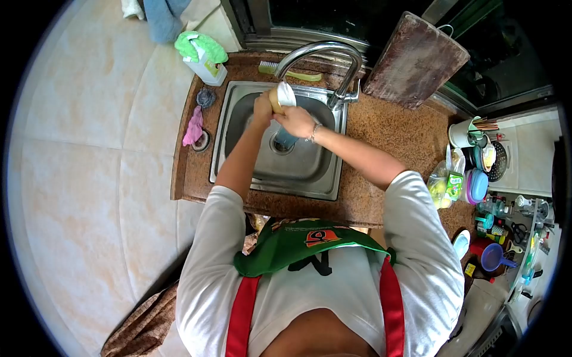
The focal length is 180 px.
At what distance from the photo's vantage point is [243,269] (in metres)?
0.222

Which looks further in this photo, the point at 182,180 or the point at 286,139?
the point at 286,139

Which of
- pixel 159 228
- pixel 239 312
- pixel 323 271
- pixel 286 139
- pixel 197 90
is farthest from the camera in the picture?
pixel 286 139

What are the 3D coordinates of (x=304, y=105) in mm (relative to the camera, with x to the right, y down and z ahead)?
(64, -291, 654)

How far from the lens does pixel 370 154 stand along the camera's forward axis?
12.99 inches

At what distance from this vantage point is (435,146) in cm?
58.2

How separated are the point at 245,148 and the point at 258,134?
6.1 cm

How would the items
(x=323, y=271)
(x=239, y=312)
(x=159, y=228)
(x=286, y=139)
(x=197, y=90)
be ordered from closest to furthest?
(x=239, y=312) → (x=323, y=271) → (x=159, y=228) → (x=197, y=90) → (x=286, y=139)

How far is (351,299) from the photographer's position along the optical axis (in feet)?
0.517

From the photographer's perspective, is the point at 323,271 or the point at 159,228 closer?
the point at 323,271

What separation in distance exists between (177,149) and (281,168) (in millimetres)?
457

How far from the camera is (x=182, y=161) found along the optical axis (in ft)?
1.932

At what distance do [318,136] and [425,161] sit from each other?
0.529 m

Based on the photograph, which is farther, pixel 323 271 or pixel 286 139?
pixel 286 139

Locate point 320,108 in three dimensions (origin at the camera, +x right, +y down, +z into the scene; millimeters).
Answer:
(134, -299, 698)

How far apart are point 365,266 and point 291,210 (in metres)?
0.410

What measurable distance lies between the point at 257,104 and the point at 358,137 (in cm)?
36.0

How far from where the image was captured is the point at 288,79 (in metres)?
0.588

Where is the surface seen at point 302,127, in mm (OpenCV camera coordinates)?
(32, -121, 395)

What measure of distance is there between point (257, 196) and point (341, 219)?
0.300 meters

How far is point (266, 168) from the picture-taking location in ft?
2.683

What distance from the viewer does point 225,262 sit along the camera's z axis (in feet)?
0.760

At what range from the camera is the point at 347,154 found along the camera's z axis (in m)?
0.352
